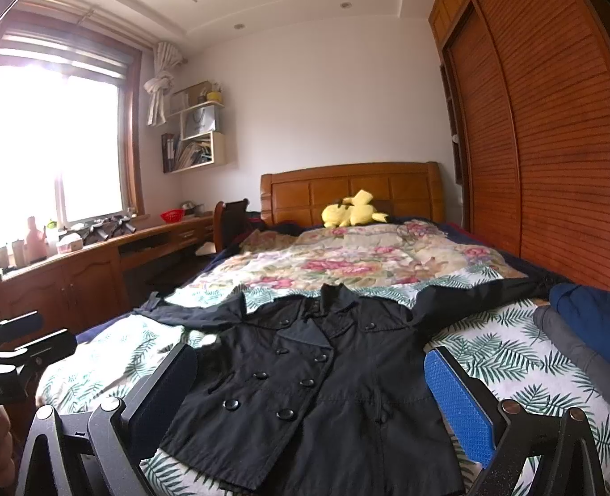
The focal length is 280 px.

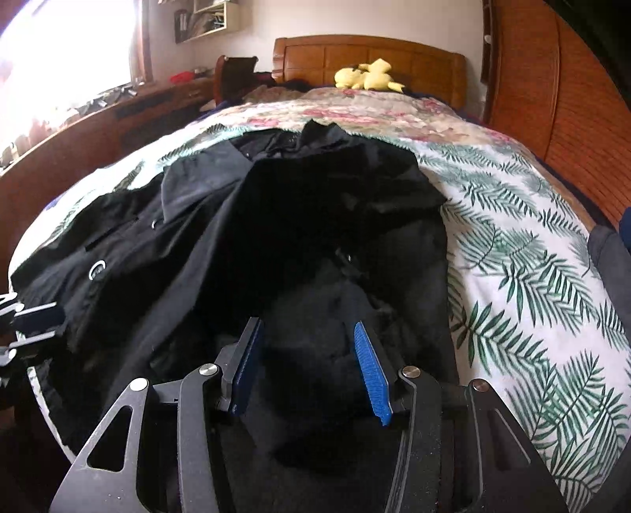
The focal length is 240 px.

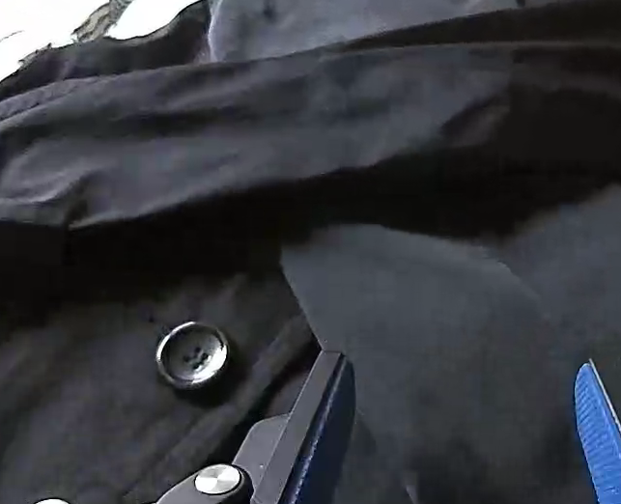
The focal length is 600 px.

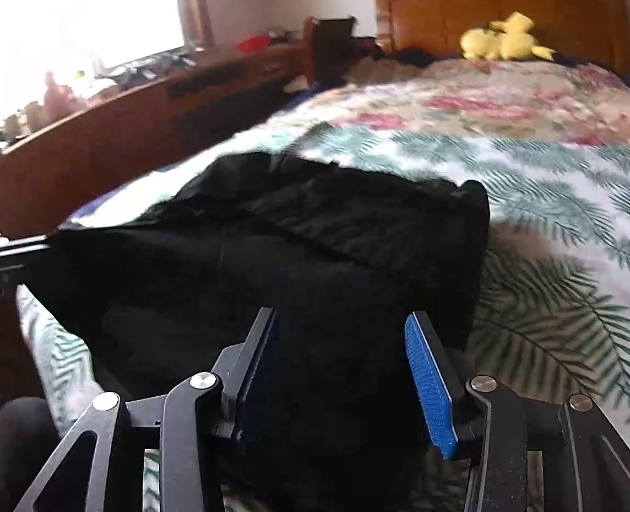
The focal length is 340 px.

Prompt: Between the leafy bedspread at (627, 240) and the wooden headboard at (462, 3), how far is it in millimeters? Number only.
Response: 1768

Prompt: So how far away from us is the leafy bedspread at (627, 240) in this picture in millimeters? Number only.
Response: 266

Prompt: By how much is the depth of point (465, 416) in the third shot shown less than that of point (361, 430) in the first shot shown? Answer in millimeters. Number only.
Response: 164

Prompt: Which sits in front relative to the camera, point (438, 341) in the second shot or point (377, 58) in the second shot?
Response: point (438, 341) in the second shot

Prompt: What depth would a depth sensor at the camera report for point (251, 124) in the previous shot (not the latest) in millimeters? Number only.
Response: 235

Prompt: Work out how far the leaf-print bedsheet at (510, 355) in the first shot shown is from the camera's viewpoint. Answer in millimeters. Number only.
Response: 397

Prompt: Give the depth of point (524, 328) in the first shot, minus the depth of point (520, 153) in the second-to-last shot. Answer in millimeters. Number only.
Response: 246

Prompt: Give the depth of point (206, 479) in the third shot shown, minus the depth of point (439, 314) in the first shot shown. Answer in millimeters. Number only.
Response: -473

